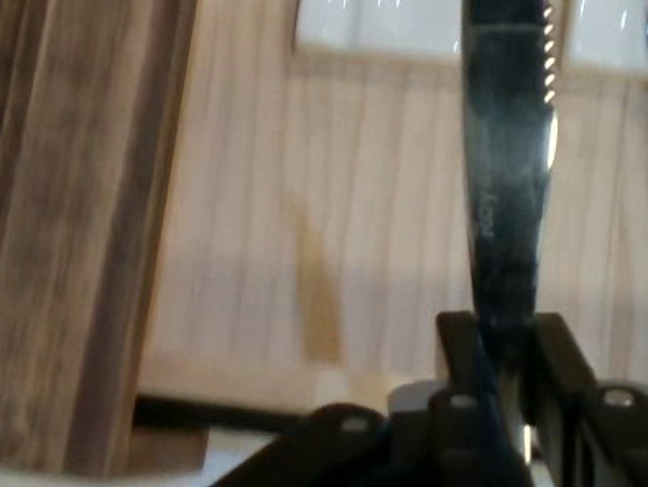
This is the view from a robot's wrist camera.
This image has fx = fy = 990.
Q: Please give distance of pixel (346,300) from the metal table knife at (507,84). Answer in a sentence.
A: The metal table knife at (507,84) lies at a distance from pixel (346,300) of about 283 millimetres.
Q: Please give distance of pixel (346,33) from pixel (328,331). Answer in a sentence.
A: Pixel (328,331) lies at a distance from pixel (346,33) of about 132 millimetres.
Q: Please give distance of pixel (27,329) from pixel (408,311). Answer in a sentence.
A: Pixel (408,311) lies at a distance from pixel (27,329) of about 171 millimetres.
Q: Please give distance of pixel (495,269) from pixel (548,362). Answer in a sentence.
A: Pixel (548,362) lies at a distance from pixel (495,269) of about 19 millimetres.
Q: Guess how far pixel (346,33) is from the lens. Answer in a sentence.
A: In camera coordinates, pixel (346,33) has a depth of 436 millimetres.
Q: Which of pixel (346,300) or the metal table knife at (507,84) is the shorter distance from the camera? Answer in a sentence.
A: Between pixel (346,300) and the metal table knife at (507,84), the lens is nearest to the metal table knife at (507,84).
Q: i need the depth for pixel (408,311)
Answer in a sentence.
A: Pixel (408,311) has a depth from the camera of 433 millimetres.
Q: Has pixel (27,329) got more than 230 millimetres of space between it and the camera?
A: Yes
